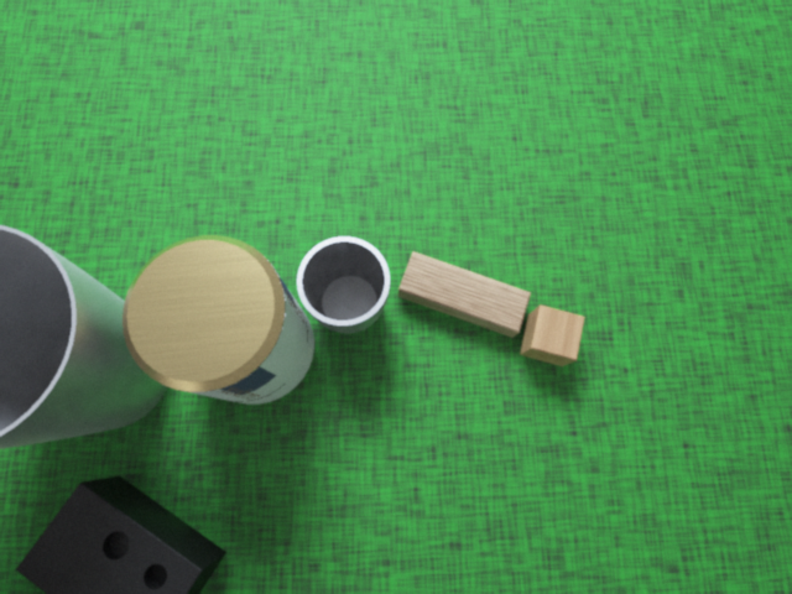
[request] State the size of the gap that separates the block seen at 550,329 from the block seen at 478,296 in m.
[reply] 0.006
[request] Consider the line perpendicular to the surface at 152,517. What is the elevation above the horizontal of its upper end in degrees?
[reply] 0
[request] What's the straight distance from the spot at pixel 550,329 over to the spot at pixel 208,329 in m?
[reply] 0.199
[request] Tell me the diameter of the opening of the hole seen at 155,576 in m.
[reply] 0.012
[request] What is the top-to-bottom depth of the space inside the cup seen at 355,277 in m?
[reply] 0.051
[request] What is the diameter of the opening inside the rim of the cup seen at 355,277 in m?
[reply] 0.047
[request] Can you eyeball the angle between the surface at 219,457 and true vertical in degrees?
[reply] 90
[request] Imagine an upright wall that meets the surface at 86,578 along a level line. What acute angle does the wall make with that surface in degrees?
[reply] 90
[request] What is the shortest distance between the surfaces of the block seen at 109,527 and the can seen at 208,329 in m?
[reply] 0.073
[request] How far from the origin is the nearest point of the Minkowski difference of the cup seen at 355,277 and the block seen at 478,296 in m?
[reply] 0.009
